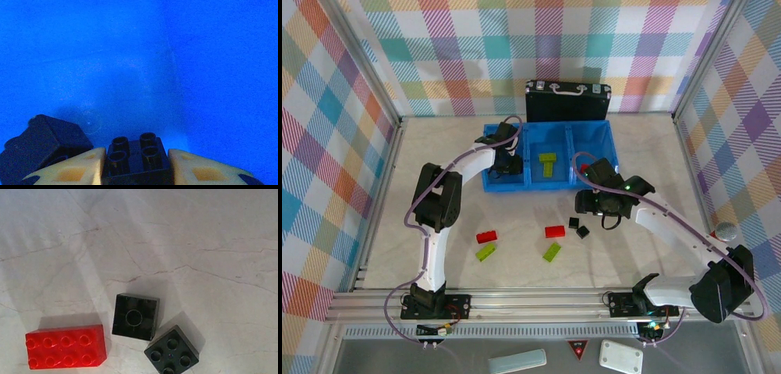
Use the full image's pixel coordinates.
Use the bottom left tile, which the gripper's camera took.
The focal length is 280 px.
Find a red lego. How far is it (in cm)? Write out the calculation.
Pixel: (66, 348)
Edge pixels: (26, 351), (105, 344)
Span in pixels = √((105 − 26)² + (351 − 344)²) = 79 px
Actual span ≈ 6.6 cm
Distance from the camera = focal length × actual span / span in pixels = 280 × 6.6 / 79 = 23.4 cm
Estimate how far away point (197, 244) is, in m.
0.227
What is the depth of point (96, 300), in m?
0.244
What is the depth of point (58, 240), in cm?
24.7
